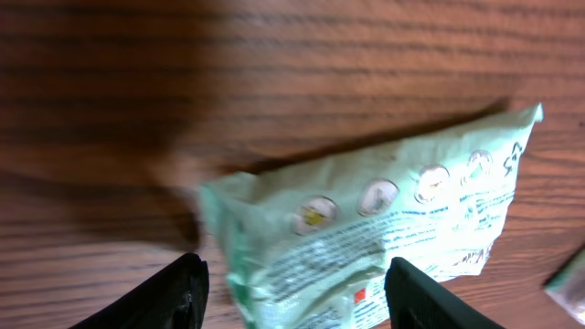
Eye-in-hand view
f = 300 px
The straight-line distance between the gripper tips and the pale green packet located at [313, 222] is 25 mm.
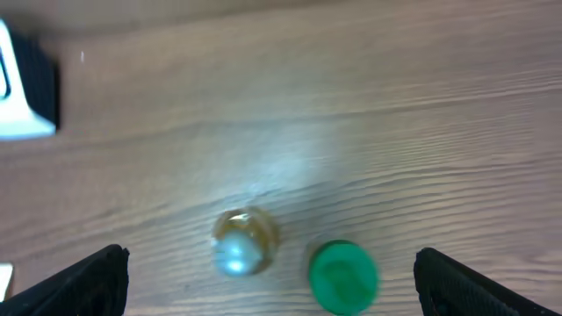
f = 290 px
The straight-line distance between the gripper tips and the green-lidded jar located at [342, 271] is 195 mm.
